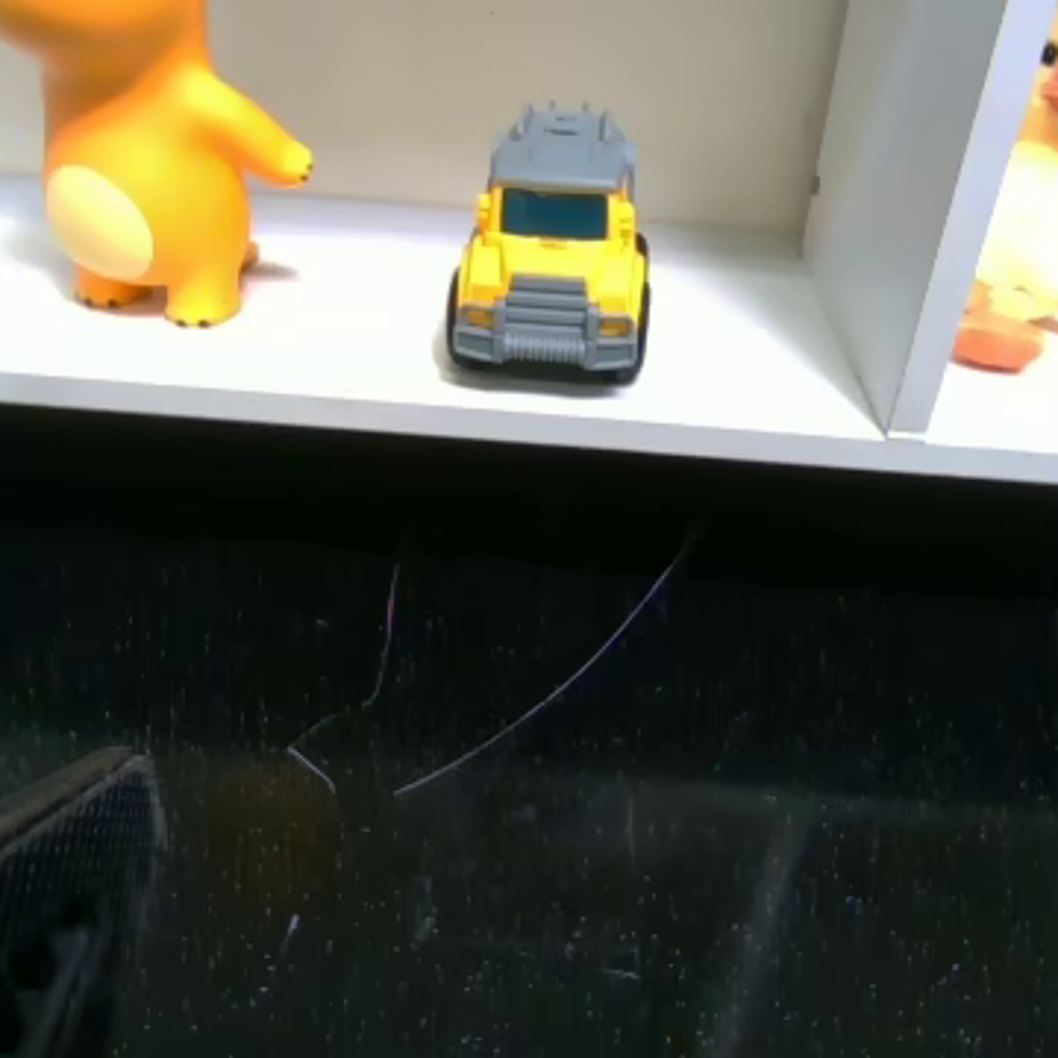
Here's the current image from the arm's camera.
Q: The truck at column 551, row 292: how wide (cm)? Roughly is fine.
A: 5
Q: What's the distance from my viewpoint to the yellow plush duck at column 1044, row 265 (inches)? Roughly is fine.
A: 13
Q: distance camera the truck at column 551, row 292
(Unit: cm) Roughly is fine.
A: 28
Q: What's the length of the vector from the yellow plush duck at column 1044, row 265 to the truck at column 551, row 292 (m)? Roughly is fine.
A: 0.18
